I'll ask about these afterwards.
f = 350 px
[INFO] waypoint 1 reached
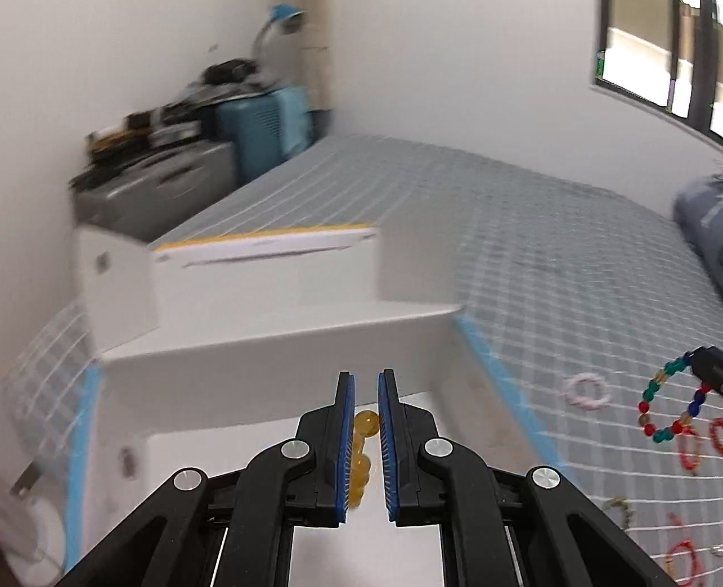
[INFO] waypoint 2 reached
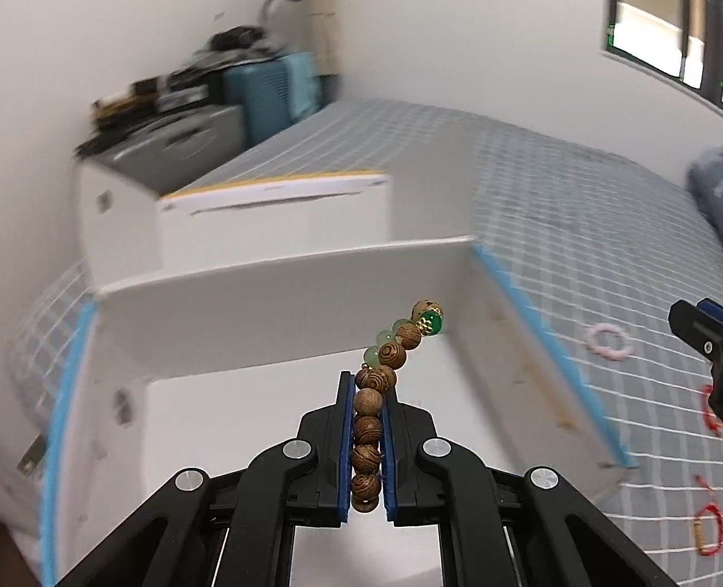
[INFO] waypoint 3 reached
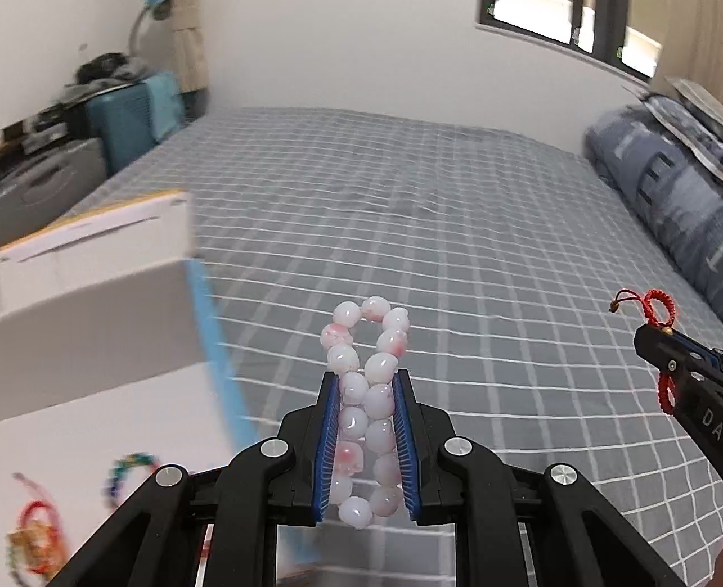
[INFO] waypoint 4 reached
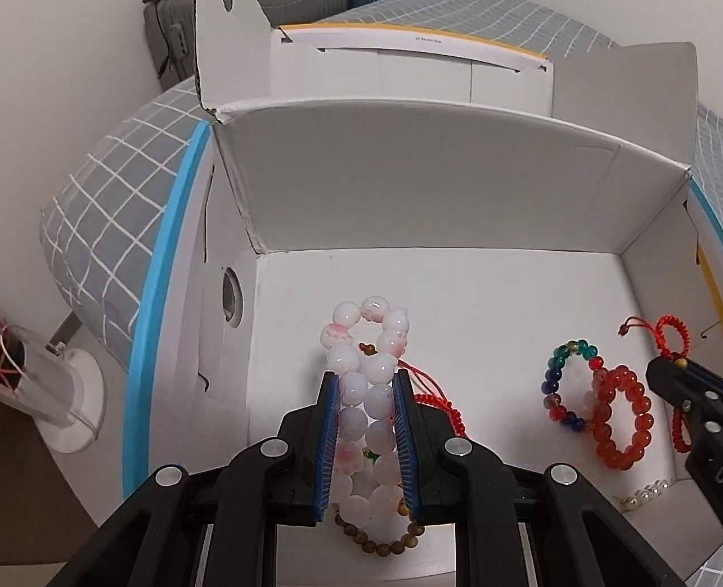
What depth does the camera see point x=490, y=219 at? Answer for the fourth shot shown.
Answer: Roughly 22.4 cm.
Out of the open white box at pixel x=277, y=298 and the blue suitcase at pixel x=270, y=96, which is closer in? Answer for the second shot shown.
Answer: The open white box.
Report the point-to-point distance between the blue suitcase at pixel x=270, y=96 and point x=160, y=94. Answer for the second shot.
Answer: Roughly 34.8 cm.
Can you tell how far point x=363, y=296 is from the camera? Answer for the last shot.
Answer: Roughly 23.0 cm.
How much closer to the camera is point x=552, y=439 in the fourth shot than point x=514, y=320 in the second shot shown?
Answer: 6.0 cm.
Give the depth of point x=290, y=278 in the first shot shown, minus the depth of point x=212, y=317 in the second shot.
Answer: 22.5 cm.
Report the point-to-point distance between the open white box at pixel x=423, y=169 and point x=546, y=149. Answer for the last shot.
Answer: Roughly 7.5 cm.
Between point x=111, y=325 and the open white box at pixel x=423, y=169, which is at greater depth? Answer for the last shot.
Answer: Point x=111, y=325.
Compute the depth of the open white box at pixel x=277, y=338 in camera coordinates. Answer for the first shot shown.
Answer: Roughly 27.3 cm.
